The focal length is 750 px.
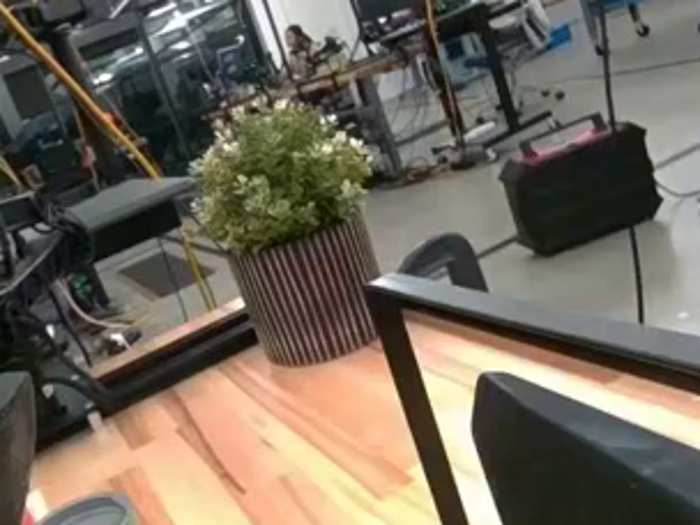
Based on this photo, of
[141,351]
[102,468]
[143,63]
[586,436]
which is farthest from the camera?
[143,63]

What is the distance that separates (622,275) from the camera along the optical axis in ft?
9.323

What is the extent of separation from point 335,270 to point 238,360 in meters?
0.164

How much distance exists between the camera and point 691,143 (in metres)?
3.888

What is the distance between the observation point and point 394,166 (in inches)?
200.30

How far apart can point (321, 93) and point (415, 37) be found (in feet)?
2.162

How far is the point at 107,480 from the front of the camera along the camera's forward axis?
589 mm

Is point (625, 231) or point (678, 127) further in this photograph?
point (678, 127)

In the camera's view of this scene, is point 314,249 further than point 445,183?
No

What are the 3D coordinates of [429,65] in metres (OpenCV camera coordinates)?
(0.455, -1.196, 4.745)

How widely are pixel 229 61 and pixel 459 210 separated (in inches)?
69.90

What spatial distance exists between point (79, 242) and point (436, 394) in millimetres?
504

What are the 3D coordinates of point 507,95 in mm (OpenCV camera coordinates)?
(907, -996, 4754)

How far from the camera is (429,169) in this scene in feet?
16.209

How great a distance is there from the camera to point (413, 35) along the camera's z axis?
4635 millimetres

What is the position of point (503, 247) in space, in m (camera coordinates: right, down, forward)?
(0.645, -0.063, 3.475)

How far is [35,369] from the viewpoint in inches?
26.80

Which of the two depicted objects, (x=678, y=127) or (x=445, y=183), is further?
(x=445, y=183)

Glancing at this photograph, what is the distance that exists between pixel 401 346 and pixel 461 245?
0.511 metres

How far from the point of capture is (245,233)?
2.109ft

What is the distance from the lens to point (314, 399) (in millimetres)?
622

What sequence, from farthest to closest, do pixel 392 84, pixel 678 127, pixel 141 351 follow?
pixel 392 84
pixel 678 127
pixel 141 351

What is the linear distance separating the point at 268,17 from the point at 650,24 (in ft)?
9.208
